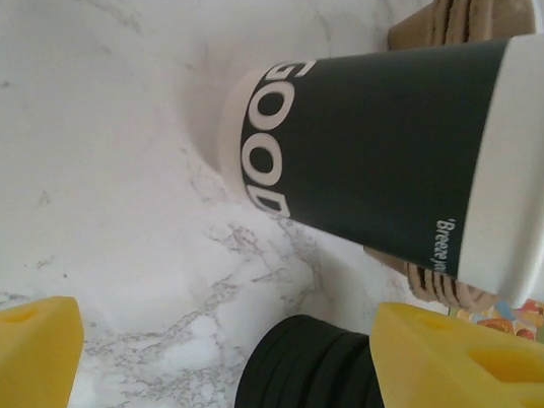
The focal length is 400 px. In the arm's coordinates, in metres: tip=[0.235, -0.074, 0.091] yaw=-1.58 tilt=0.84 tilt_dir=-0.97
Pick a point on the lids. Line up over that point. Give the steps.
Lids: at (307, 381)
Spot straight below the gripper: (88, 258)
Offset right in the image ≈ 0.094 m
Offset up in the image ≈ -0.068 m
Image right, in the arm's axes = (cos(yaw), sin(yaw)) = (cos(-1.58), sin(-1.58)) = (-0.009, -1.000)
Image up, in the arm's axes = (-sin(yaw), cos(yaw)) = (1.000, -0.009)
Move = offset right × image right + offset up × image up = 0.094 × (-0.009, -1.000) + (-0.068) × (1.000, -0.009) = (-0.069, -0.093) m
Target = tip + move = (0.235, -0.074) + (-0.069, -0.093) = (0.166, -0.167) m
Distance to move = √((-0.069)² + (-0.093)²) = 0.116 m
Already lined up (within 0.02 m)? 0.116 ≥ 0.02, so no
